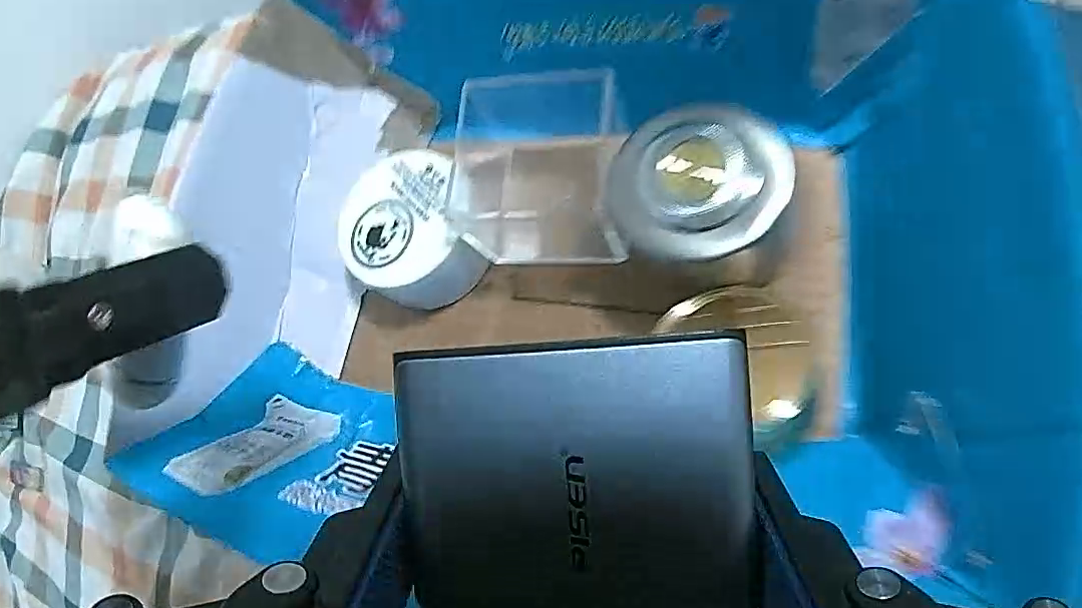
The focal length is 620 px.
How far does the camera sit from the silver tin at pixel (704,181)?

21.5 centimetres.

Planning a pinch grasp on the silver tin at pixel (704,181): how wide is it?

6.9 centimetres.

